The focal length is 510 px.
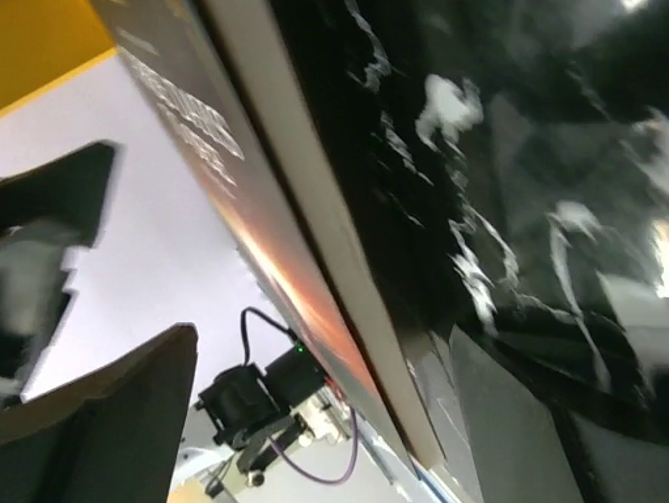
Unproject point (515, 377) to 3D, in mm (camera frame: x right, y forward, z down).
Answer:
(35, 99, 25)

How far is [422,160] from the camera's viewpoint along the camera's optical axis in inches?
4.45

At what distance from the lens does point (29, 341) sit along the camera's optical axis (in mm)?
237

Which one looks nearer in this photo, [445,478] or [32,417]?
[32,417]

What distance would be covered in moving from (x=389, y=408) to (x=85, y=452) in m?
0.113

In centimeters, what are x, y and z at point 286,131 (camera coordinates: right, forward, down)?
(-0.9, 10.1, -2.3)

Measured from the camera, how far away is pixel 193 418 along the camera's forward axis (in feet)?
1.888

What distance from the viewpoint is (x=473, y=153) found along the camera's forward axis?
9.5cm

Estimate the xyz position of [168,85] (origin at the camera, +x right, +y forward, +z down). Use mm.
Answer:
(-49, 152, -49)

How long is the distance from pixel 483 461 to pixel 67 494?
88 millimetres

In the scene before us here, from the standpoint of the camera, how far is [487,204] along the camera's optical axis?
0.330ft

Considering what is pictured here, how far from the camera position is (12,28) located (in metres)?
0.365

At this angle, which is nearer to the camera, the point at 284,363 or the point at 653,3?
the point at 653,3

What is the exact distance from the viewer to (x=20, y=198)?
0.989 ft

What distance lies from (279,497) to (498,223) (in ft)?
9.471

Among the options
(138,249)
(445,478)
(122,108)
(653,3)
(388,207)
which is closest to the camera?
(653,3)

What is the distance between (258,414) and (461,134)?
534mm

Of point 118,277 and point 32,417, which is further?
point 118,277

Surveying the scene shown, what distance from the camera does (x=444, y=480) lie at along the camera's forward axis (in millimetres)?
383

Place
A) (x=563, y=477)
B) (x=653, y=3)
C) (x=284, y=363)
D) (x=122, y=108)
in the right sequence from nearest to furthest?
(x=653, y=3) → (x=563, y=477) → (x=284, y=363) → (x=122, y=108)

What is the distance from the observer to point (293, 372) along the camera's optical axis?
610mm

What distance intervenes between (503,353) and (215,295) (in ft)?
2.655

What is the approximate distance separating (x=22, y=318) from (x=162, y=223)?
0.588 m
